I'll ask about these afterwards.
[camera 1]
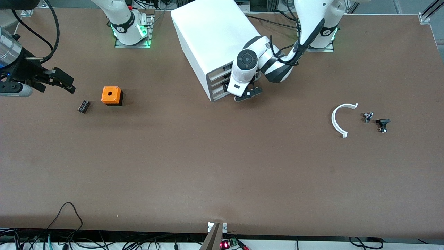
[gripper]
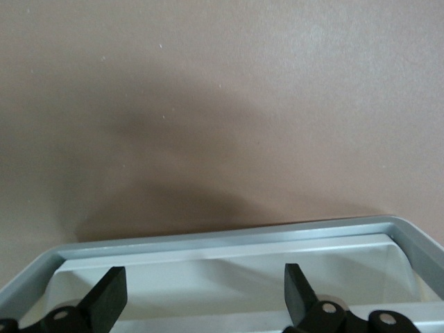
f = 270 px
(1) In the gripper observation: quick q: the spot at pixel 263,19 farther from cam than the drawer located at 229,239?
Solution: No
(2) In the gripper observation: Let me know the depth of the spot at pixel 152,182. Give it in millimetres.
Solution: In camera coordinates, the spot at pixel 152,182 has a depth of 203 millimetres.
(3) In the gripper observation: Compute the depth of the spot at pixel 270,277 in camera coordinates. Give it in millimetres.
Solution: The spot at pixel 270,277 appears at a camera distance of 193 millimetres.
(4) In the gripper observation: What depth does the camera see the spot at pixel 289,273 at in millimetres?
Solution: The distance between the camera and the spot at pixel 289,273 comes out to 138 millimetres.
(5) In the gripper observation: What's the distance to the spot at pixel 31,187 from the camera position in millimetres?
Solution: The camera depth at the spot at pixel 31,187 is 212 millimetres.
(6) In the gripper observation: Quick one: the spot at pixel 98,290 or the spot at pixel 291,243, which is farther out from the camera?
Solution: Of the spot at pixel 291,243 and the spot at pixel 98,290, the one with the larger depth is the spot at pixel 291,243.
